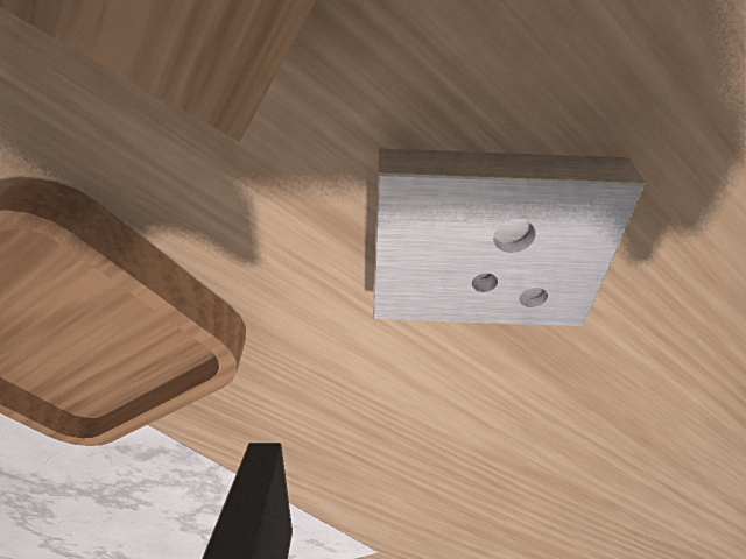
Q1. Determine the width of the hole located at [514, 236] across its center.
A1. 1.1cm

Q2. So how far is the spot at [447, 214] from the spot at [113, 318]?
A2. 11.4cm

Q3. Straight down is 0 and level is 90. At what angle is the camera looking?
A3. 42°

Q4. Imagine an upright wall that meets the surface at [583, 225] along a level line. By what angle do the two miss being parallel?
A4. 90°

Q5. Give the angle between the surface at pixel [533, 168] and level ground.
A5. 90°

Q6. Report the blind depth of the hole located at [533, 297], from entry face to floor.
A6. 0.3cm

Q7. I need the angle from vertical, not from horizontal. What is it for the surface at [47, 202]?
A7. 0°

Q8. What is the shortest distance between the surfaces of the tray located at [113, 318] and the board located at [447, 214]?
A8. 4.7cm

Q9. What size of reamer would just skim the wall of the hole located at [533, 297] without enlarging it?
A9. 0.8cm

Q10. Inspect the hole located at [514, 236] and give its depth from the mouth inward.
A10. 0.4cm

